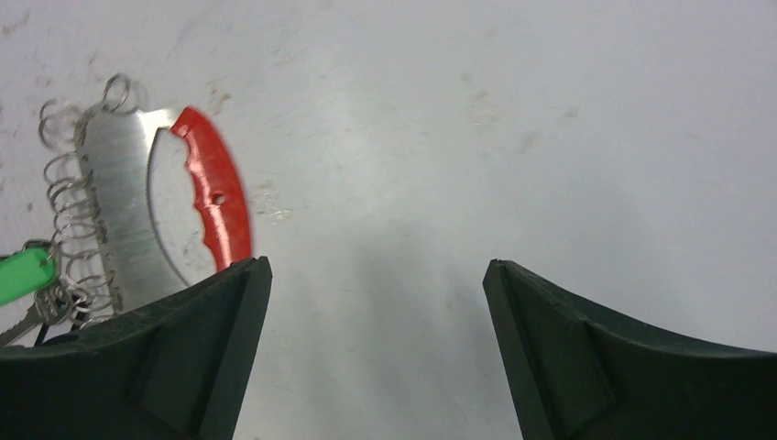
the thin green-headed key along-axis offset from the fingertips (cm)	4
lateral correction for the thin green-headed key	left
